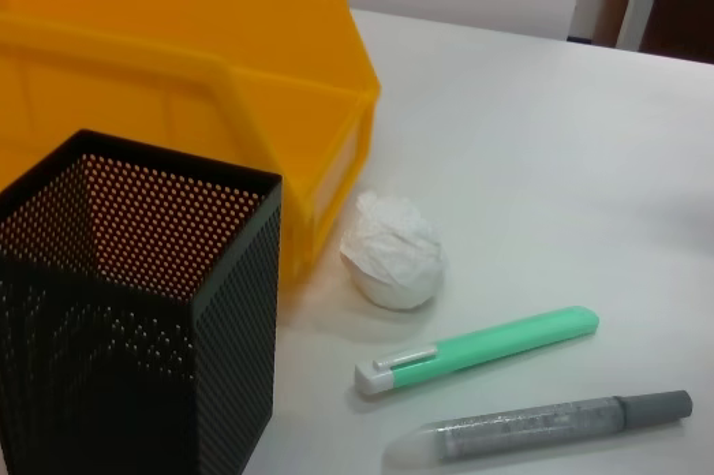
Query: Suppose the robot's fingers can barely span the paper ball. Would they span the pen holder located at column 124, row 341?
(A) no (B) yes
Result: A
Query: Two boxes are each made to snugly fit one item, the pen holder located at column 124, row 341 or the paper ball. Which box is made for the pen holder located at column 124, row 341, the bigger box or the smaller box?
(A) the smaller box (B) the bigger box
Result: B
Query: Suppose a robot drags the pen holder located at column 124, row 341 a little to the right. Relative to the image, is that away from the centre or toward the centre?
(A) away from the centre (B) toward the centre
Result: B
